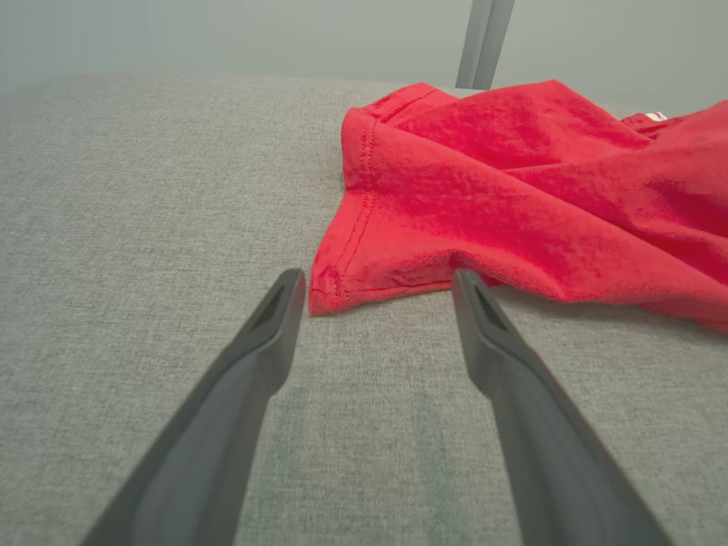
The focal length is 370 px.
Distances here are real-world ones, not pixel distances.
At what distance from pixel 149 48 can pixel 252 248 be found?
0.613 metres

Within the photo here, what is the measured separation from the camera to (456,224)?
0.177 meters

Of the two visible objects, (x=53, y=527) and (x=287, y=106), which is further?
(x=287, y=106)

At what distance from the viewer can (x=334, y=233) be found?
0.177m

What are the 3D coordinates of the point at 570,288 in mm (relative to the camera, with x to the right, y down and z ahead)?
(90, 7, 160)

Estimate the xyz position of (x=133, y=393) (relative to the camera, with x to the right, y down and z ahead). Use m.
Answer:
(-0.081, 0.042, 0.130)

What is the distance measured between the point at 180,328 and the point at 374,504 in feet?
0.313

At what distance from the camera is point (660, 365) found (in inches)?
5.78

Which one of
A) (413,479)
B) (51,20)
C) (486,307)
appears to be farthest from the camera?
(51,20)

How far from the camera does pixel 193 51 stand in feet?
1.943

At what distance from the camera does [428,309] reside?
0.521 ft

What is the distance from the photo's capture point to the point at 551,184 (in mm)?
181

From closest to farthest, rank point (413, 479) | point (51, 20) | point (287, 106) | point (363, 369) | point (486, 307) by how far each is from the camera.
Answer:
point (486, 307) → point (413, 479) → point (363, 369) → point (287, 106) → point (51, 20)

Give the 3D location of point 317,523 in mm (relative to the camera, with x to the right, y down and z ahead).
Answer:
(-14, 75, 111)

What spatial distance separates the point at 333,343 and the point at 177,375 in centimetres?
5.7

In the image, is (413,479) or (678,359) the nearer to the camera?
(413,479)

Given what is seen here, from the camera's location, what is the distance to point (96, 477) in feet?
0.375

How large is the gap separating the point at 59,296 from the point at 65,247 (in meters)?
0.030

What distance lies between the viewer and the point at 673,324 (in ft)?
0.522

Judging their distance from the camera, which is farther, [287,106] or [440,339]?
[287,106]

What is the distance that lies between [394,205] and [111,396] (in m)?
0.143

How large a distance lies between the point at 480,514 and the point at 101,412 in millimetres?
128

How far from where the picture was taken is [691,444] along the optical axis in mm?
129
